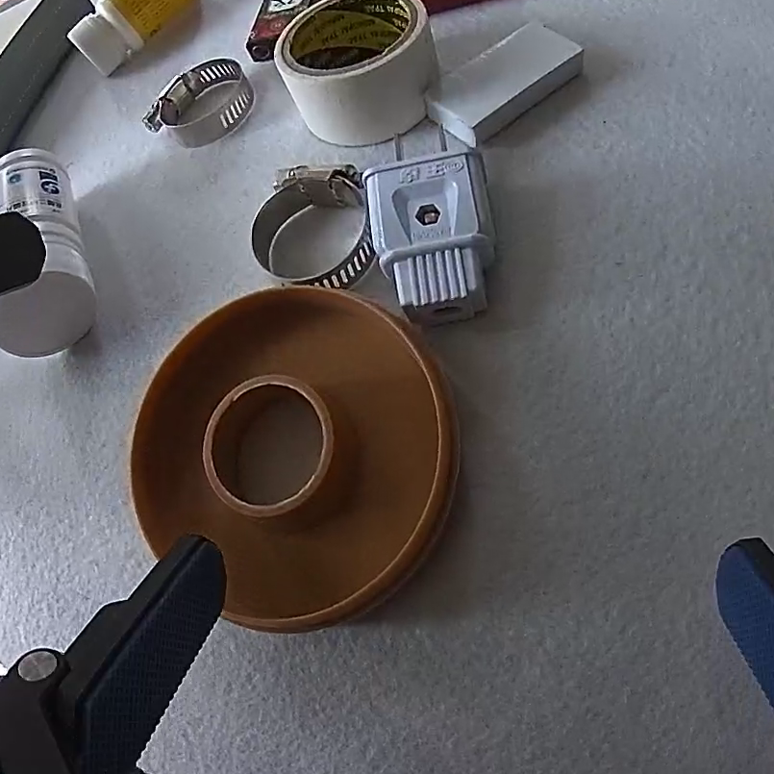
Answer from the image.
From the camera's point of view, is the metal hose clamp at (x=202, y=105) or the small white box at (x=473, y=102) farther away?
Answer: Of the pair the small white box at (x=473, y=102) and the metal hose clamp at (x=202, y=105), the one farther out is the metal hose clamp.
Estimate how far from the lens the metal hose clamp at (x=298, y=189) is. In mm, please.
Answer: In camera coordinates, the metal hose clamp at (x=298, y=189) has a depth of 161 mm.
